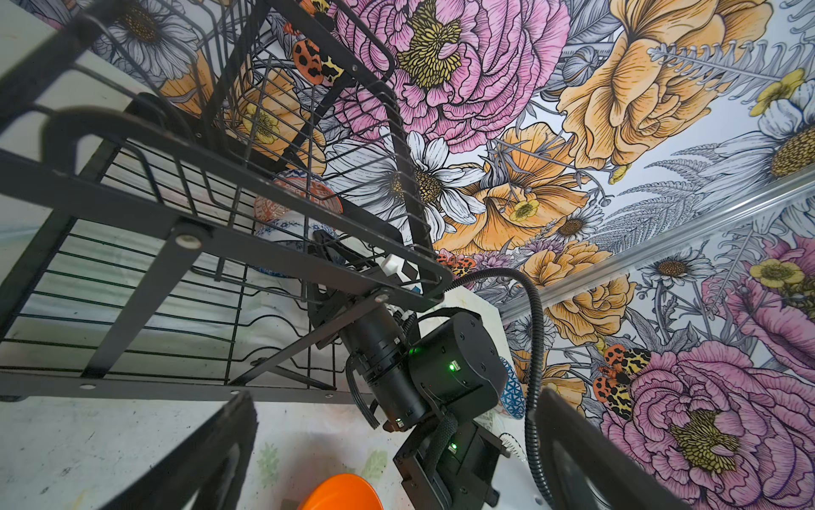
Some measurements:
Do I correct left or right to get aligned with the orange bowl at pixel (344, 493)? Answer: Left
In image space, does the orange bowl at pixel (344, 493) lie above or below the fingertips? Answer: Below
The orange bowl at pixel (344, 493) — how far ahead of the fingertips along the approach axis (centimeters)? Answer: 9.0cm
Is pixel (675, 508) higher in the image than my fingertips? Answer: No
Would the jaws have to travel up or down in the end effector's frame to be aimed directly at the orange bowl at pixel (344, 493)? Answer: Down
